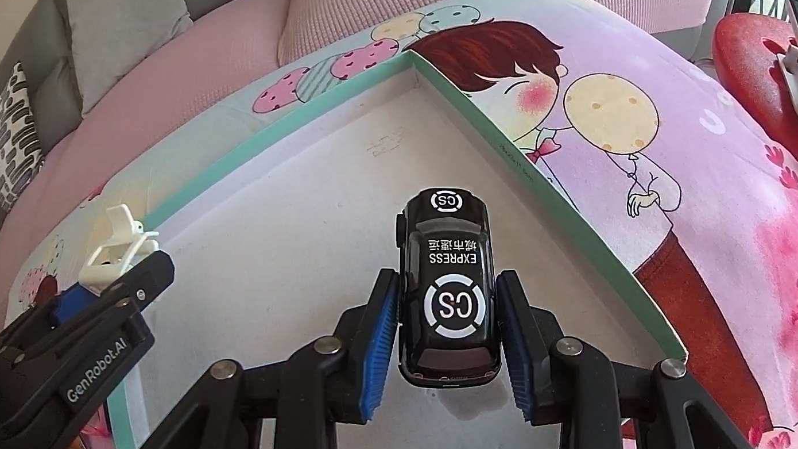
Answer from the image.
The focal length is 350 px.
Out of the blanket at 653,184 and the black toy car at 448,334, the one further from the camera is the blanket.
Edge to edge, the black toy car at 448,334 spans 2.9 centimeters.
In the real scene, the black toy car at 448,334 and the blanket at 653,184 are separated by 13.2 centimeters, point to point.
